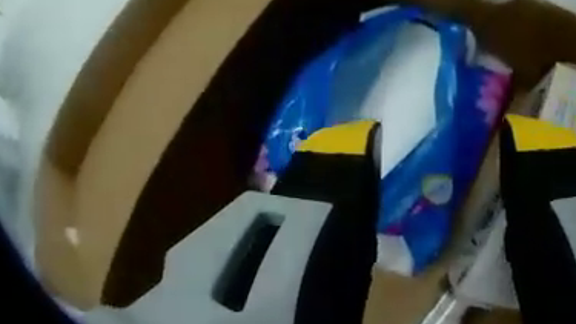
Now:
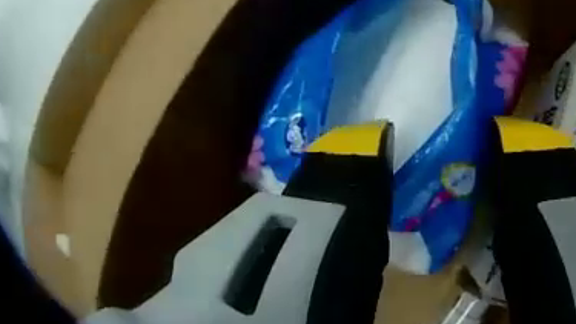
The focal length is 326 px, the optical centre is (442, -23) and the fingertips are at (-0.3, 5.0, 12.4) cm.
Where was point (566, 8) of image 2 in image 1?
[541, 39]
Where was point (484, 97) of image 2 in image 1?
[463, 117]
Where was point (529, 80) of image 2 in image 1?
[510, 104]
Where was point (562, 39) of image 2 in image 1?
[538, 67]
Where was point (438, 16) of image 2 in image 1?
[425, 44]
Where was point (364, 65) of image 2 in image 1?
[359, 85]
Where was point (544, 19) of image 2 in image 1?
[521, 49]
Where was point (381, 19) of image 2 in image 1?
[375, 45]
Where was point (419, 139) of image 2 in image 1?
[405, 149]
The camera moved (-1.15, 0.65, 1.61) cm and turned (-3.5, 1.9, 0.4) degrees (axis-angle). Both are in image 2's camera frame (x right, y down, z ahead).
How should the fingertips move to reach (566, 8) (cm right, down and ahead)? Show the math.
In image 1: (541, 39)
Lens distortion: small
Corrected for the turn = (541, 39) rotated by (3.5, -1.9, -0.4) degrees = (529, 17)
Shift in x = 529 - 566 = -37 px
Pixels from centre = 529 - 442 = 87 px
Depth = (focal length * move right - pixels from centre * move ahead) / shift = (326 * (-1.15) - 87 * 1.61) / (-37) = (-374.9 - 140.07) / (-37) = -514.97 / (-37) = 13.9 cm
Right of the camera ≈ 5.6 cm
Down from the camera ≈ 1.4 cm
Offset = (right, down, depth) - fingertips = (5.6, 1.4, 13.9) - (-0.3, 5.0, 12.4) = (5.9, -3.6, 1.5) cm
If I closed now, would that point be between the fingertips? no
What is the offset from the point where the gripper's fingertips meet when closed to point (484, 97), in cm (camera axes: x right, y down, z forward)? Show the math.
In image 1: (463, 117)
Lens distortion: small
Corrected for the turn = (463, 117) rotated by (3.5, -1.9, -0.4) degrees = (453, 94)
Shift in x = 453 - 484 = -31 px
Pixels from centre = 453 - 442 = 11 px
Depth = (focal length * move right - pixels from centre * move ahead) / shift = (326 * (-1.15) - 11 * 1.61) / (-31) = (-374.9 - 17.71) / (-31) = -392.61 / (-31) = 12.7 cm
Right of the camera ≈ 1.8 cm
Down from the camera ≈ 5.0 cm
Offset = (right, down, depth) - fingertips = (1.8, 5.0, 12.7) - (-0.3, 5.0, 12.4) = (2.1, 0.0, 0.3) cm
If I closed now, would that point be between the fingertips? maybe
